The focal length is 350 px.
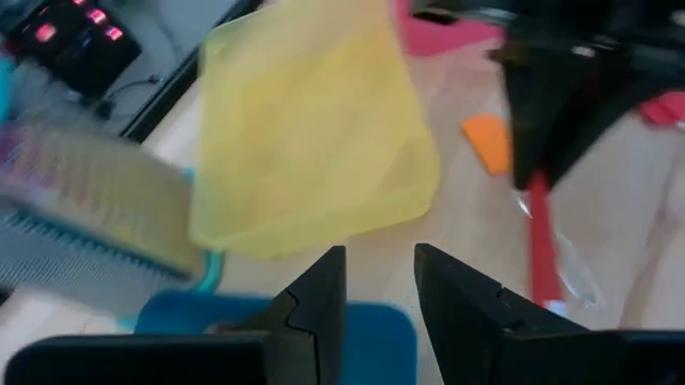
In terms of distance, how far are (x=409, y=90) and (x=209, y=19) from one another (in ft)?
7.493

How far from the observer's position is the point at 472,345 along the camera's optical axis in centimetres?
6.8

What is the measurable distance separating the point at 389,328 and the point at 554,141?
0.141m

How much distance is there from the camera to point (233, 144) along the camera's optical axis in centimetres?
37.0

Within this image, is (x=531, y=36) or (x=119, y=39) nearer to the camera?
(x=531, y=36)

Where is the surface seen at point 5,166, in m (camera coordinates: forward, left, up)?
(0.182, 0.180, 0.016)

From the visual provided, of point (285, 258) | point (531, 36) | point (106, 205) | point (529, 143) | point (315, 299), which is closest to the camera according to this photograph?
point (315, 299)

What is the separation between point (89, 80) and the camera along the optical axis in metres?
2.029

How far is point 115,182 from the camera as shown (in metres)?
0.248

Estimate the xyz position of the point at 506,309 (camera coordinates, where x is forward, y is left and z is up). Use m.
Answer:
(0.064, -0.030, -0.021)

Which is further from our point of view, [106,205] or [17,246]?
[106,205]

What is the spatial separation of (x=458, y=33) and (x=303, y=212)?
0.226 m

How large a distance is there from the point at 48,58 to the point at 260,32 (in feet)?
7.198

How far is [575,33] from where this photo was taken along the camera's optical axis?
148 millimetres

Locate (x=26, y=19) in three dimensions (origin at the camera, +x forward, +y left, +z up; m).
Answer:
(1.752, 1.624, 0.898)

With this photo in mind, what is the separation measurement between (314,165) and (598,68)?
0.231 m

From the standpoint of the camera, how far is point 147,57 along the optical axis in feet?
7.057

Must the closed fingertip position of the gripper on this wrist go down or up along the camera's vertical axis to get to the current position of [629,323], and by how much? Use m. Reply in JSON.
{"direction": "down", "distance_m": 0.059}

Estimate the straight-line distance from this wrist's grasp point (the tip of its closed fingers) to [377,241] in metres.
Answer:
0.173

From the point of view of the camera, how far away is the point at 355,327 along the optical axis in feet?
0.734

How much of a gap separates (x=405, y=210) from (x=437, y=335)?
17.2 cm

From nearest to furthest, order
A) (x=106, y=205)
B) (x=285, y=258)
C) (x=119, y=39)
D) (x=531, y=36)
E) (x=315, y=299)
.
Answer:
(x=315, y=299)
(x=531, y=36)
(x=106, y=205)
(x=285, y=258)
(x=119, y=39)

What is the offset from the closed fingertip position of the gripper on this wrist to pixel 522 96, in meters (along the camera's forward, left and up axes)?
(0.066, -0.080, 0.070)

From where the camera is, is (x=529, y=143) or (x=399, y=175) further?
(x=399, y=175)

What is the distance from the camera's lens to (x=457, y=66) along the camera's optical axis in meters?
0.344

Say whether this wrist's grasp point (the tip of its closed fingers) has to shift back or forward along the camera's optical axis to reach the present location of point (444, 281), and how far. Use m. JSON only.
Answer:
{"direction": "back", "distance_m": 0.029}

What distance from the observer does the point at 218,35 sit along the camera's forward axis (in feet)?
1.212
